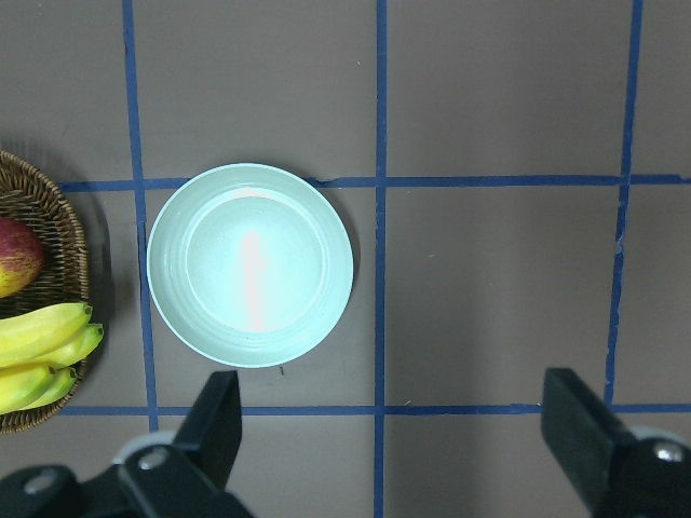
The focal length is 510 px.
Depth estimate for the spot at <492, 396>, please. [inches]
Answer: Close to 20.7 inches.
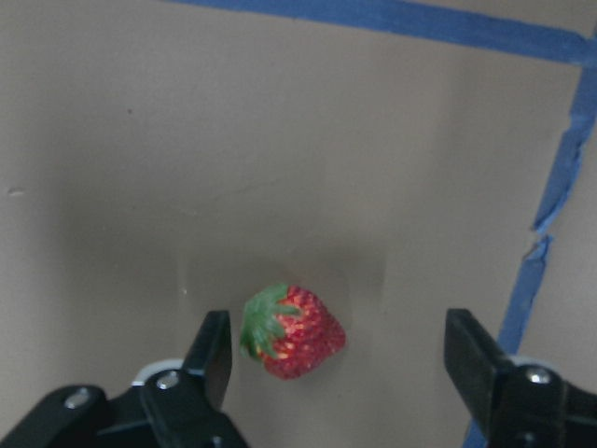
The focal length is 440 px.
Depth estimate for the spot at <40, 113>, please. [inches]
Answer: Close to 5.6 inches.
